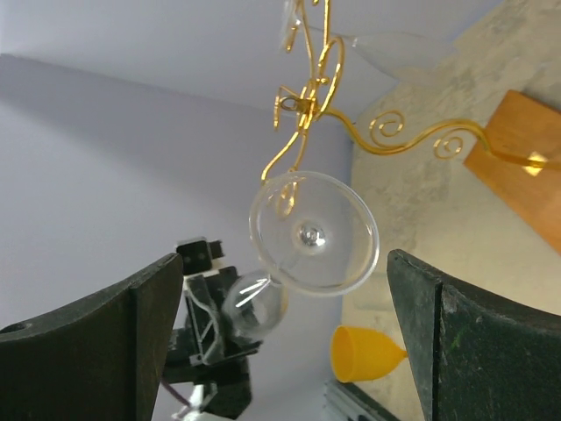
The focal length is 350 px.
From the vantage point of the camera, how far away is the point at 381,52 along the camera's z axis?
2.189 ft

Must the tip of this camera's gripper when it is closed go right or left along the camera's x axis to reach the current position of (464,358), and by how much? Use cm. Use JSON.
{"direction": "right", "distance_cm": 4.6}

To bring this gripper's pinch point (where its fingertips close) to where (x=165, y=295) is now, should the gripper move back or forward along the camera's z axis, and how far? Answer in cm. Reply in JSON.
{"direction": "back", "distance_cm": 2.3}

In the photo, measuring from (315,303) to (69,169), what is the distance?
2.385 ft

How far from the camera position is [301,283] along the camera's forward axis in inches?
6.11

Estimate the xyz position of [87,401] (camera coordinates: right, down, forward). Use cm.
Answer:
(-4.5, 4.2, 7.7)

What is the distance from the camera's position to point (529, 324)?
0.220 feet

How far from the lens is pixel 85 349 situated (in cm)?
7.7

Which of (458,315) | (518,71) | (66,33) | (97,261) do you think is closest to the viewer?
(458,315)

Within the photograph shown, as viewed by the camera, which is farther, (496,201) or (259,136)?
(259,136)

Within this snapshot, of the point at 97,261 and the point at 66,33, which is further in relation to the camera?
the point at 97,261

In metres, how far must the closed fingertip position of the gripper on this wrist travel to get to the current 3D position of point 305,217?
0.029

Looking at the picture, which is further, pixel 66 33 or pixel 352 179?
pixel 352 179

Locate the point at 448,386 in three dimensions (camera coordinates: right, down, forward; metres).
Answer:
(0.045, 0.047, 0.094)

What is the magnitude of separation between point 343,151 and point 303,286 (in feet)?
3.079

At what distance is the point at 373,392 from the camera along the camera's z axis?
2.404ft

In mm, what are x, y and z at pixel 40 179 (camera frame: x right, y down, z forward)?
(-599, -87, 828)

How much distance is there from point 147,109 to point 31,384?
37.98 inches

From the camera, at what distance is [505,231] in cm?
47.0

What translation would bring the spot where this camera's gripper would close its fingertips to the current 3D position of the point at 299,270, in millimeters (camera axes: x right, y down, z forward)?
(7, 10, 10)

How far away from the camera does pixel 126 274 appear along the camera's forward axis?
0.851 metres

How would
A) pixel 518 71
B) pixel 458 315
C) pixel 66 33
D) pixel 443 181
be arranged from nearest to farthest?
pixel 458 315 < pixel 518 71 < pixel 443 181 < pixel 66 33

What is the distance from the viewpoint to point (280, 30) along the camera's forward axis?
670 millimetres

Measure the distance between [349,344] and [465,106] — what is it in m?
0.440

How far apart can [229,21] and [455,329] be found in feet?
2.340

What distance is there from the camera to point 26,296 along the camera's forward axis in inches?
31.14

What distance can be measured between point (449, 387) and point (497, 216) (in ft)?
1.537
